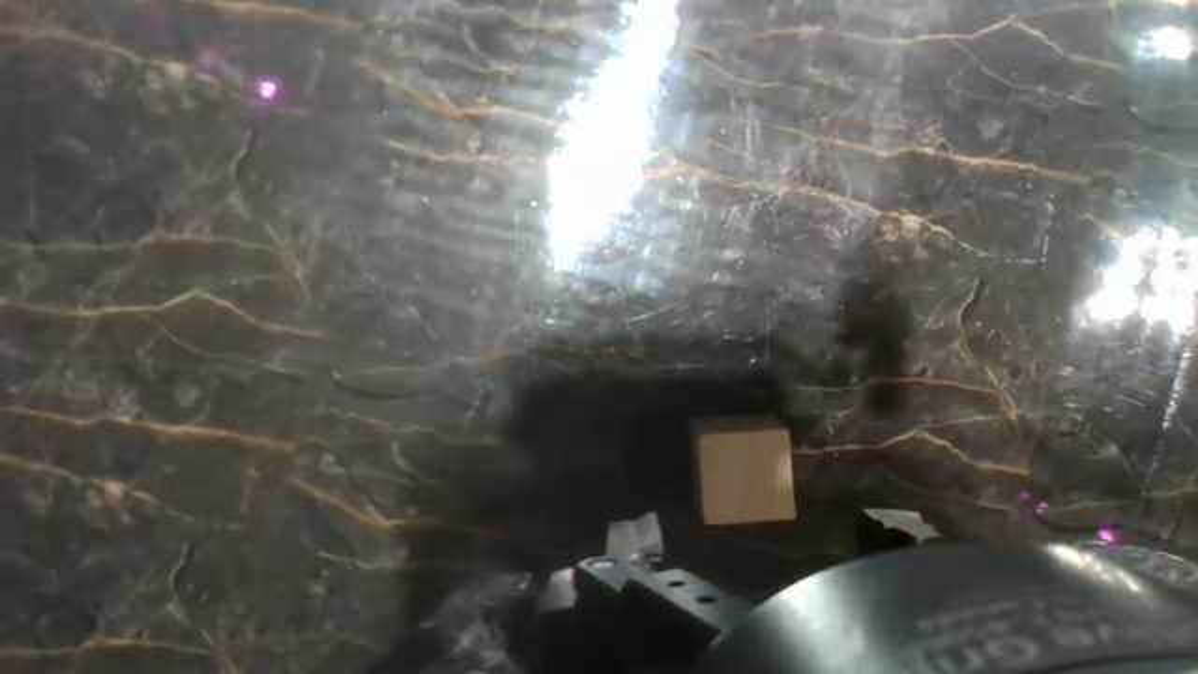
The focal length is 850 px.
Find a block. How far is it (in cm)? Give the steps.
Location: (742, 442)
Edge pixels: (698, 473), (791, 465)
Span in the image = sqrt((791 - 698)^2 + (473 - 465)^2) = 93 px
Real span ≈ 3.1 cm
Depth = focal length * real span / span in the image = 850 * 3.1 / 93 = 28.3 cm
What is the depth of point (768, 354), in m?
0.302
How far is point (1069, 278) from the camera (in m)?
0.303
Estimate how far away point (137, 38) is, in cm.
28.5
